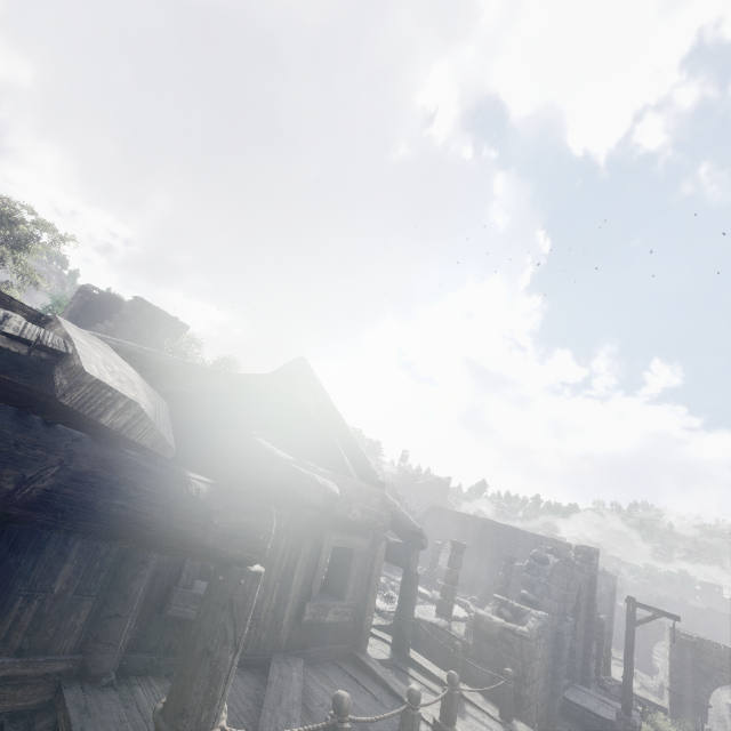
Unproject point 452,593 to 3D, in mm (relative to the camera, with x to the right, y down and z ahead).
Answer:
(3054, 7963, 12773)

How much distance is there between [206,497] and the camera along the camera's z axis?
2750 mm

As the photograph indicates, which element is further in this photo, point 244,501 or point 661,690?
point 661,690

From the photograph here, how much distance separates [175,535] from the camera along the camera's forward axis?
2516 mm

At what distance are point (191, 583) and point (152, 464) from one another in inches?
127

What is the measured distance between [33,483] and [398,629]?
9.06 metres

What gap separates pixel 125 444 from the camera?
4.28 meters

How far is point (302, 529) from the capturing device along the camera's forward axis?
625cm

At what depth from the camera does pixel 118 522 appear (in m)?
2.25

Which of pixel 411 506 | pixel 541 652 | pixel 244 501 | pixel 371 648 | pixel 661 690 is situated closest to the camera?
pixel 244 501

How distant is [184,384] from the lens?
2.32 metres

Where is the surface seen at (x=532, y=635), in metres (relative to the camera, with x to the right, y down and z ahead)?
(3.97, 6.40, 8.66)

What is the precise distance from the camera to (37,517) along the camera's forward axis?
201cm

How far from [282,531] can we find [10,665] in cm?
322

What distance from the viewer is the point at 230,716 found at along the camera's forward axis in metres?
4.12

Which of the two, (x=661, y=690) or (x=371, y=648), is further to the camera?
(x=661, y=690)

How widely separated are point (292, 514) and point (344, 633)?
2816mm

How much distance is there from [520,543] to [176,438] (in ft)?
132

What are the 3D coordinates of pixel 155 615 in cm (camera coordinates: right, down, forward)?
(-257, 306, 448)

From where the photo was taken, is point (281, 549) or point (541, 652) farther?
point (541, 652)

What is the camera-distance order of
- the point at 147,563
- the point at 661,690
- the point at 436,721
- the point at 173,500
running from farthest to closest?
1. the point at 661,690
2. the point at 436,721
3. the point at 147,563
4. the point at 173,500

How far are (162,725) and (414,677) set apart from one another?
6.92m

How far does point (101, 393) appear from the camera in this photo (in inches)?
54.8
